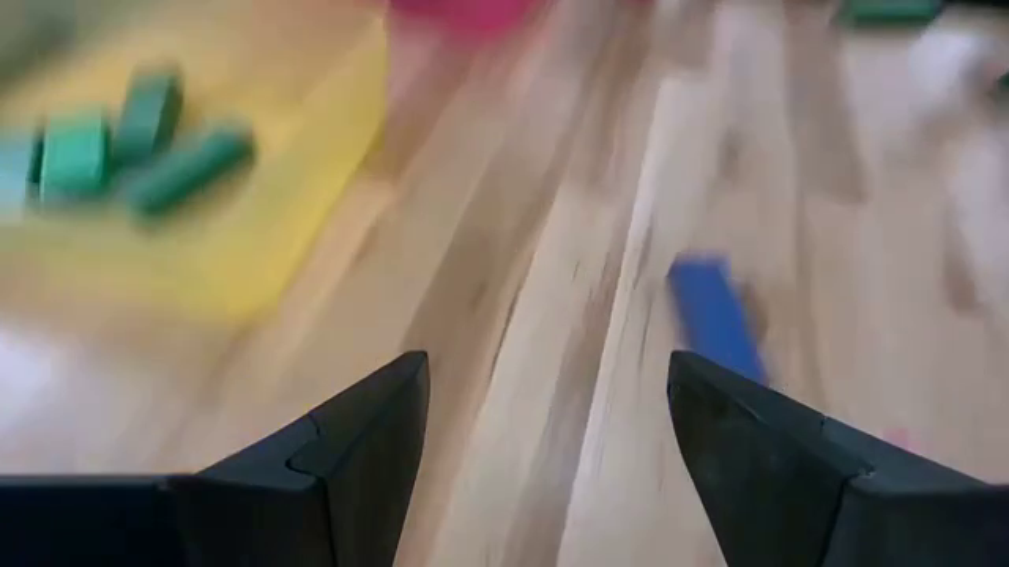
**Question:** Find the distance between the yellow tray at (281, 60) and the camera.
**Answer:** Roughly 32.9 cm.

**Question:** Find the distance between the green block at (218, 148) and the camera.
**Answer:** Roughly 28.0 cm.

**Question:** Find the distance between the blue block at (710, 304) and the camera.
**Answer:** Roughly 23.3 cm.

**Question:** What's the length of the vector from the blue block at (710, 304) to the yellow tray at (281, 60)?
**Answer:** It comes to 30.1 cm.

**Question:** How wide should I open the fingers to get around the green block at (218, 148)?
**Answer:** Just about 2.6 cm.

**Question:** What's your best estimate of how long the green block at (218, 148) is?
**Answer:** Best guess, 7.4 cm.

